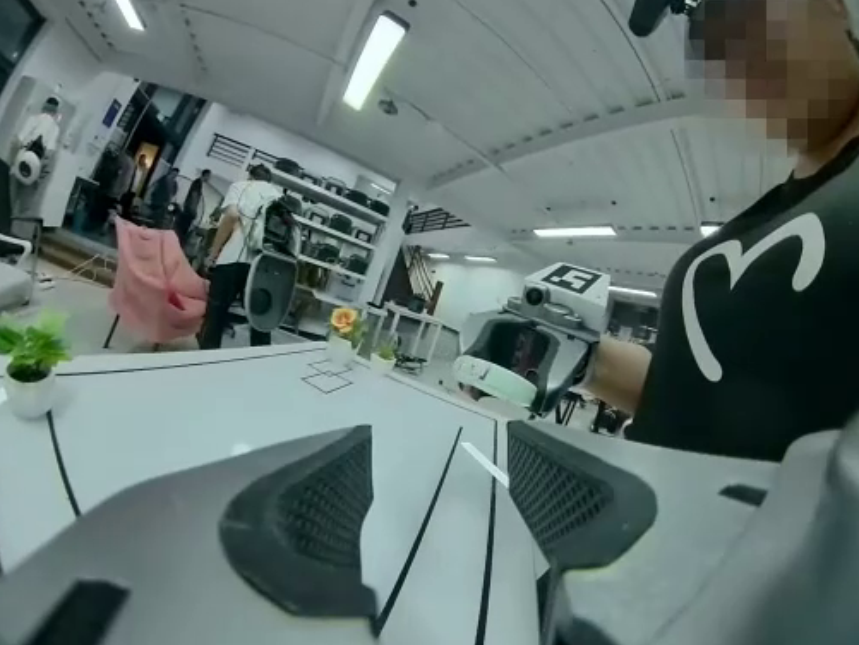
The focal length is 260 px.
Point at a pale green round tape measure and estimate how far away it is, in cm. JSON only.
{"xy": [482, 374], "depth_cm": 15.0}
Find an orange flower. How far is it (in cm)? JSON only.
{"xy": [343, 323], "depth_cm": 61.3}
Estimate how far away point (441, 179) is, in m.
3.823
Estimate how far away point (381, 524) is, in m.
0.217
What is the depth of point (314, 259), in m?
3.137
